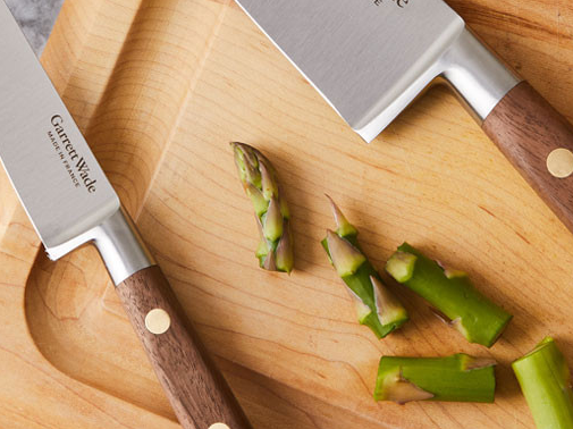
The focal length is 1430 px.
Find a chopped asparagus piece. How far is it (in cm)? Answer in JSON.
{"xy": [449, 295], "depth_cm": 37.6}
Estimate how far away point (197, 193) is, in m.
0.390
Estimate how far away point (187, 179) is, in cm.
39.0
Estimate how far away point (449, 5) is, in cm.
38.3
